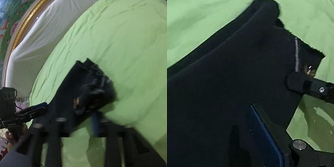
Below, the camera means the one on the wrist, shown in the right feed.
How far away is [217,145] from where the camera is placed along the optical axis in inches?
5.80

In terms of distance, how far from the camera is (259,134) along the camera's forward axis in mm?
103

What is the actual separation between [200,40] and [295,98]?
4.64 inches

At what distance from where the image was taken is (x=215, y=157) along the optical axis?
0.473 ft

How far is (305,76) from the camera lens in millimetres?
210

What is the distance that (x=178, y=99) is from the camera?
0.451 feet

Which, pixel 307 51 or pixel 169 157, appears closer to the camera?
pixel 169 157

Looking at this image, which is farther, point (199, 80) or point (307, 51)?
point (307, 51)

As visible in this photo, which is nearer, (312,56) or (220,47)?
(220,47)

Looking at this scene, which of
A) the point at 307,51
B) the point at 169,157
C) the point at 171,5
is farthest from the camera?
the point at 307,51

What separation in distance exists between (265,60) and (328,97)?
0.274ft

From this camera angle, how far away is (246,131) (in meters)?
0.164

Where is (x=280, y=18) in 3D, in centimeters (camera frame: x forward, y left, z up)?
(23.8, -4.2, 8.0)

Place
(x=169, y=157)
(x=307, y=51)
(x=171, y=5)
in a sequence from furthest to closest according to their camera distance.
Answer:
(x=307, y=51), (x=171, y=5), (x=169, y=157)

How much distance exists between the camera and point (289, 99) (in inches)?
8.01

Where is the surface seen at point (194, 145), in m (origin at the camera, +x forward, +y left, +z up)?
(0.137, 0.040, -0.048)

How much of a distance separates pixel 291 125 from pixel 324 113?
64mm

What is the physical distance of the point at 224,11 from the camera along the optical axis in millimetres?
197

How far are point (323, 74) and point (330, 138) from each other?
0.285 ft

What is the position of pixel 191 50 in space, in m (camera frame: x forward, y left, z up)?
(0.163, 0.052, 0.030)

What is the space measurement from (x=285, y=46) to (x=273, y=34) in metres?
0.021

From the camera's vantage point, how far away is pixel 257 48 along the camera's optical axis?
0.638 ft
